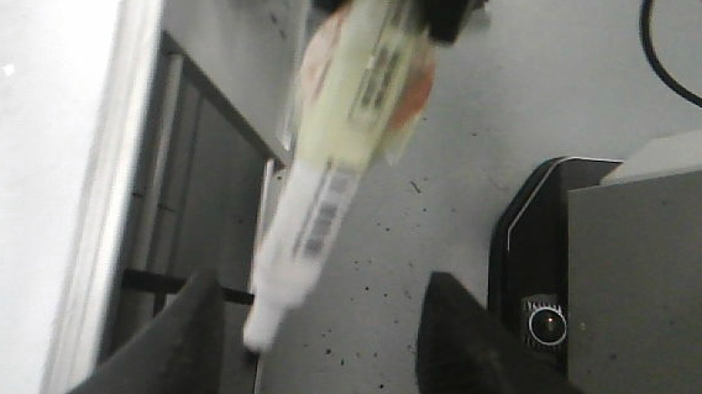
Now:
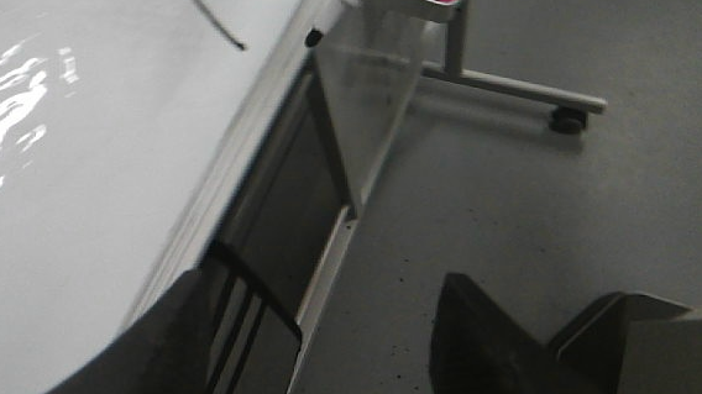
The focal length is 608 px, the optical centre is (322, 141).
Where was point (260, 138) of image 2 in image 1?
[120, 184]
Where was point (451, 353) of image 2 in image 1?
on the gripper
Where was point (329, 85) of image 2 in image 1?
[204, 60]
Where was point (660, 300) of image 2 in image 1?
[590, 155]
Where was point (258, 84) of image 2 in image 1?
[99, 120]
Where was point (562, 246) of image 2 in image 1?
[491, 124]
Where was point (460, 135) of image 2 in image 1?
hidden
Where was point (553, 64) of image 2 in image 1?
out of view
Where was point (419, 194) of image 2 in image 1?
hidden
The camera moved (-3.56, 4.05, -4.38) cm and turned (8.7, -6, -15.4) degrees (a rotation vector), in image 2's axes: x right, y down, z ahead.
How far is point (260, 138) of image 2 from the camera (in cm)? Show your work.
In image 1: (120, 184)
Lens distortion: small
Without the rotation = (120, 184) rotated by (-8.7, 6, 15.4) degrees = (169, 228)
Parallax in x = 169 − 260 = -91 px
Pixels from centre = 169 − 322 = -153 px
Depth = (focal length × move right − pixels from centre × move ahead) ÷ parallax = (608 × (-3.56) − (-153) × (-4.38)) ÷ (-91) = (-2164.48 − 670.14) ÷ (-91) = -2834.62 ÷ (-91) = 31.1 cm
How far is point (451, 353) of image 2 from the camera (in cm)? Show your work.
In image 1: it moves with the camera, so can't triangulate
Estimated depth ≈ 10.0 cm
